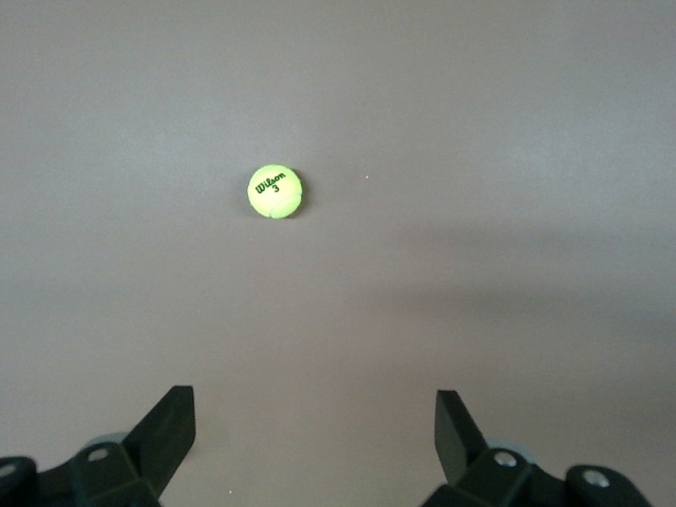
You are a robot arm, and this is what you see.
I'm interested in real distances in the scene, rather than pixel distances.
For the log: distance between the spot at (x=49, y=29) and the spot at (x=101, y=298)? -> Close to 14.4 in.
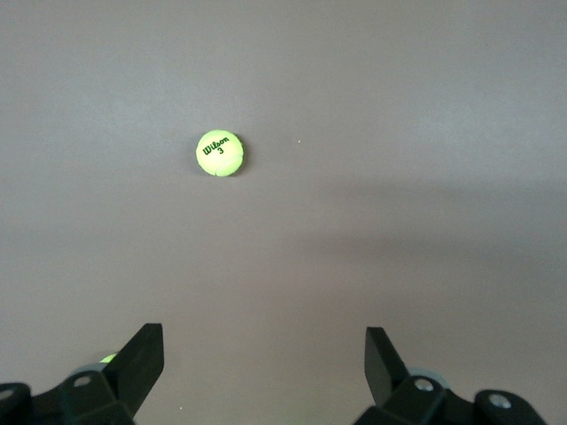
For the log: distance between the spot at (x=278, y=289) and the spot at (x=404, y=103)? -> Close to 14.5 in.
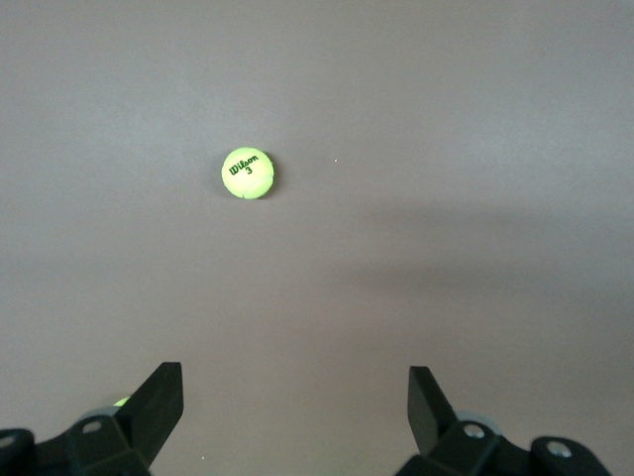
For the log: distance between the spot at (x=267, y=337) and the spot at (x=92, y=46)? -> Close to 19.0 in.
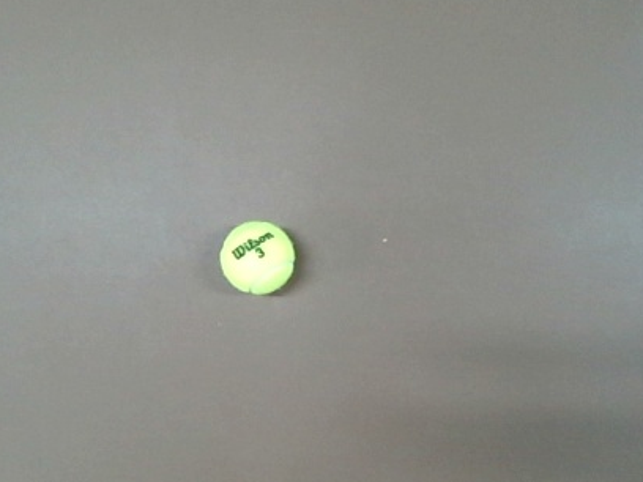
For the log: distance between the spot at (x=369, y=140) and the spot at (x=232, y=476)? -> Close to 14.3 in.
